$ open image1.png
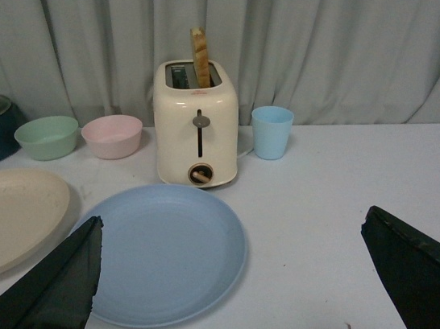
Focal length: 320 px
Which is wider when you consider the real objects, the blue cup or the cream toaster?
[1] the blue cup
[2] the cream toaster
[2] the cream toaster
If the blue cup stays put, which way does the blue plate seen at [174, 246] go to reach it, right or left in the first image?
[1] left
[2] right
[2] right
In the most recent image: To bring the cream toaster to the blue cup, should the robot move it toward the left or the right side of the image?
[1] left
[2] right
[2] right
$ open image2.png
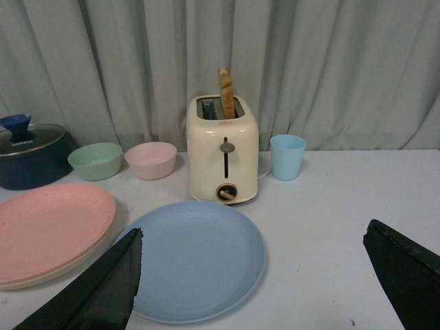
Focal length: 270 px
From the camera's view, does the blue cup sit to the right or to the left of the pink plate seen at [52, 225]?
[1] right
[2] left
[1] right
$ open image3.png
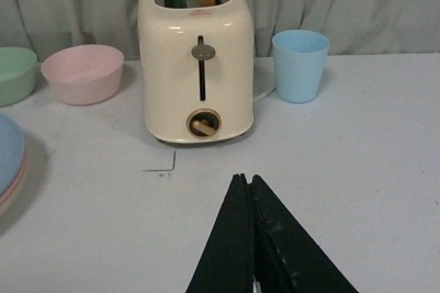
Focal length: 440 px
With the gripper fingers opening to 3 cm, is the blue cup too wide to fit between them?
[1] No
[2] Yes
[2] Yes
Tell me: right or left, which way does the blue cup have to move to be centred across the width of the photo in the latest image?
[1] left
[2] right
[1] left
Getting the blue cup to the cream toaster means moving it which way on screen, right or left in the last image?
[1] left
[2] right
[1] left
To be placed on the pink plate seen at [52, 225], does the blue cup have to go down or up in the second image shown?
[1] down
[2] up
[1] down
